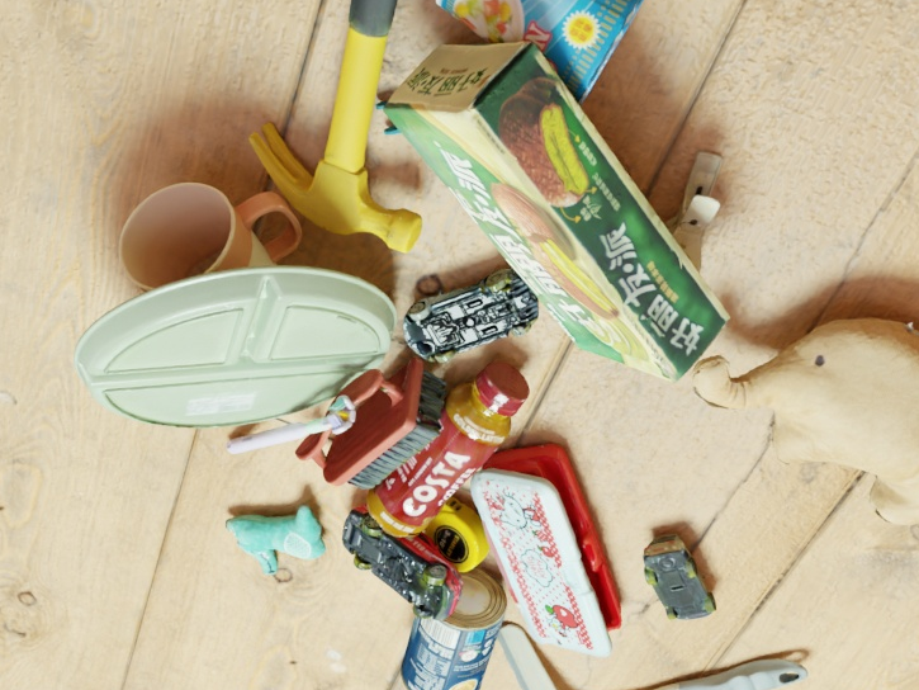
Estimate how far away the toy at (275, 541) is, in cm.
102.7
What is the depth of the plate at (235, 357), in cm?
83.5
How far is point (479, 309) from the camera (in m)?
0.847
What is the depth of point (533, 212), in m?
0.710
